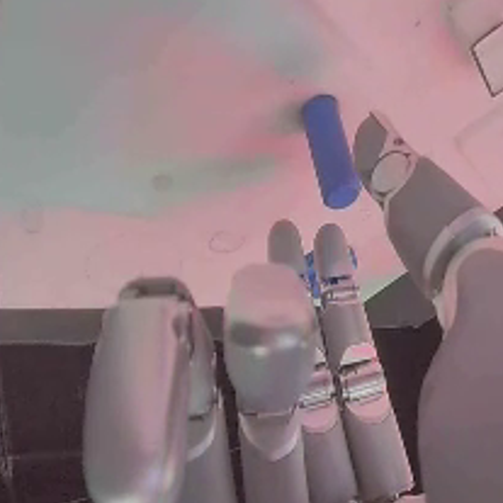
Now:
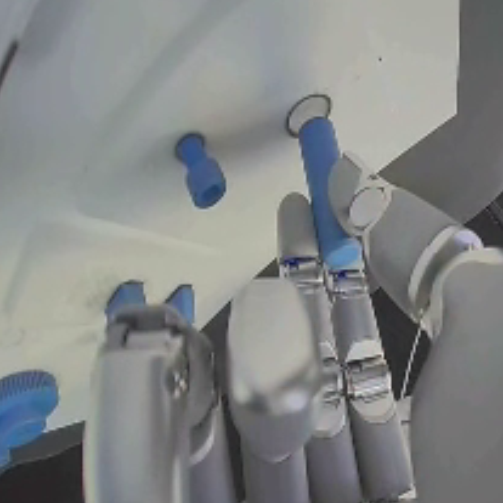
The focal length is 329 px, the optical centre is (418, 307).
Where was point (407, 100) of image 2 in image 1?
out of view
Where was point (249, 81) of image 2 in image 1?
out of view
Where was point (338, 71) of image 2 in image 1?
out of view
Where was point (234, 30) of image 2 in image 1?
out of view
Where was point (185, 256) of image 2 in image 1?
[470, 190]
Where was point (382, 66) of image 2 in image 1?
out of view
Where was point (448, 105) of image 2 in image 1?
out of view
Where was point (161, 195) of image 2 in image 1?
[486, 150]
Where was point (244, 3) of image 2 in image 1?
out of view
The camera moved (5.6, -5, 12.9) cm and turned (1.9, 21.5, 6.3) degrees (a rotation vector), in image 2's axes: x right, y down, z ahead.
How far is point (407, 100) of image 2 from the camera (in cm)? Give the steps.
Same point in image 1: out of view, so can't triangulate
Depth by eye: about 17.6 cm
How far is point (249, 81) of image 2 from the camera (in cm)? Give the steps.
Same point in image 1: out of view, so can't triangulate
Depth by eye: about 9.7 cm
